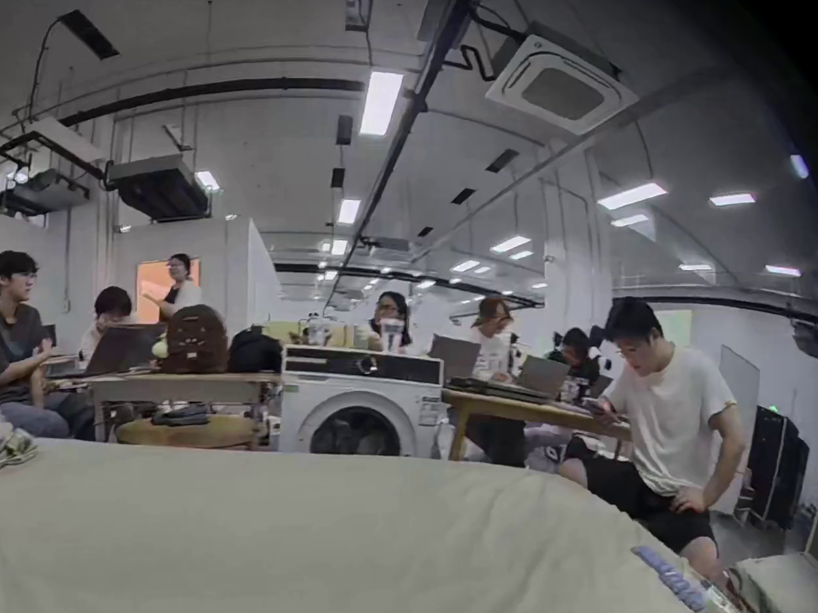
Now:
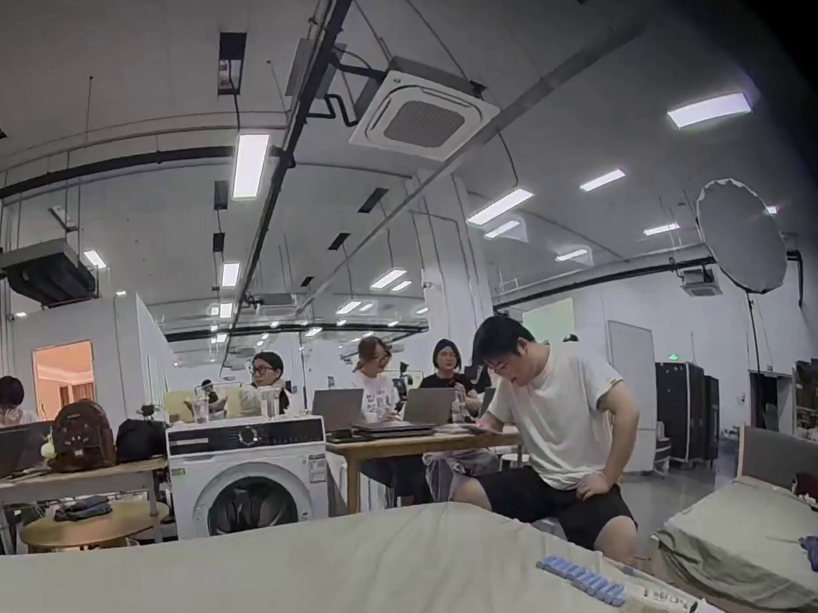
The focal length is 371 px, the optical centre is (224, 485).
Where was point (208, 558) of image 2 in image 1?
[318, 472]
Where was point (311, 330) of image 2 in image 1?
[423, 282]
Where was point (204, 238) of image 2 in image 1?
[324, 172]
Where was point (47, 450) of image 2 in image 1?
[159, 349]
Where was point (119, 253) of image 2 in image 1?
[235, 176]
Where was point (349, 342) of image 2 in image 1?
[460, 302]
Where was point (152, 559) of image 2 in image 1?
[261, 463]
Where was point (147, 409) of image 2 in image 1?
[256, 328]
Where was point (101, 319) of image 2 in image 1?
[212, 240]
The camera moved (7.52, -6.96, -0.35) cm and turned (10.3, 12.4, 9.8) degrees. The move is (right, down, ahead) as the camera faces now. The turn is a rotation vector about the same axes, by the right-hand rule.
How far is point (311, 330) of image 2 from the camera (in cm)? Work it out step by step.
Same point in image 1: (423, 282)
Lens distortion: too large to triangulate
Depth by eye ≈ 770.5 cm
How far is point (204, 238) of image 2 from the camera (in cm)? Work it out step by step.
Same point in image 1: (324, 172)
Lens distortion: too large to triangulate
Depth by eye ≈ 663.7 cm
